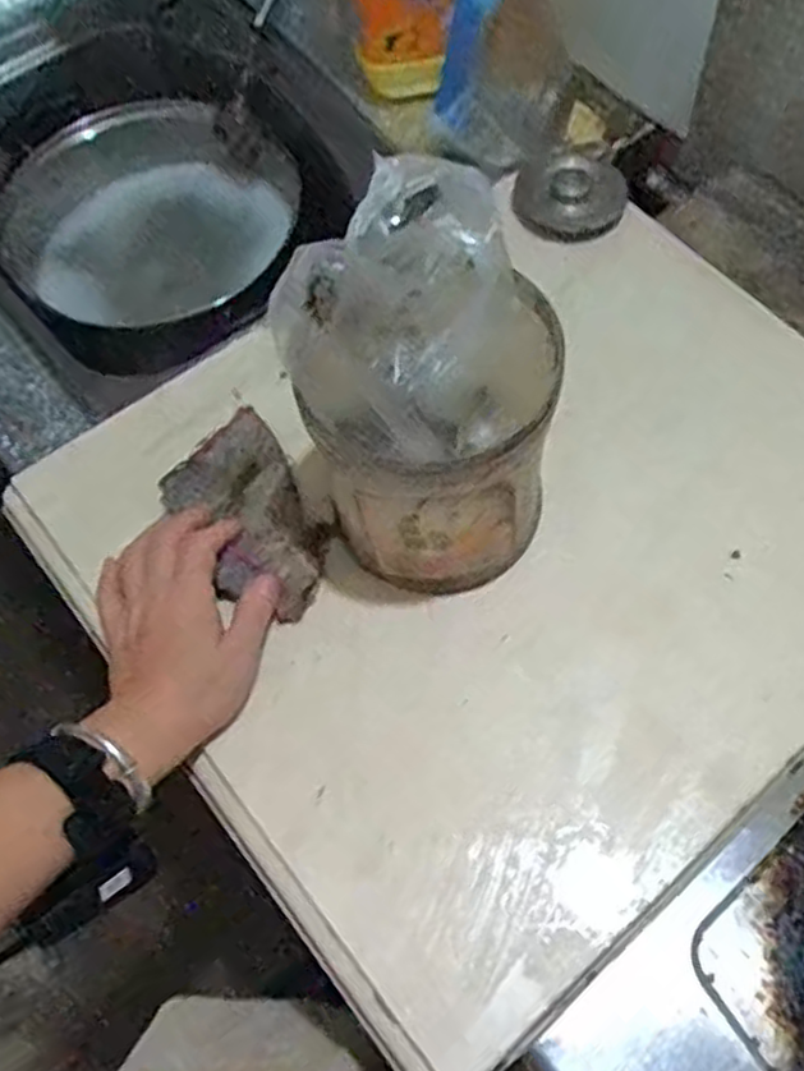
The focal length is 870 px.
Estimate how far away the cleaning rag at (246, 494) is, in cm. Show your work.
Edges: (198, 445), (303, 614)
Physical size ≈ 12.3 cm
Size in the image = √((303 − 198)² + (614 − 445)²) = 199 px
Depth = focal length × physical size / size in the image = 870 × 12.3 / 199 = 53.8 cm
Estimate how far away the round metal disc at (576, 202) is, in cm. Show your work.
Edges: (511, 197), (628, 197)
Physical size ≈ 8.8 cm
Size in the image = 628 − 511 = 117 px
Depth = focal length × physical size / size in the image = 870 × 8.8 / 117 = 65.4 cm
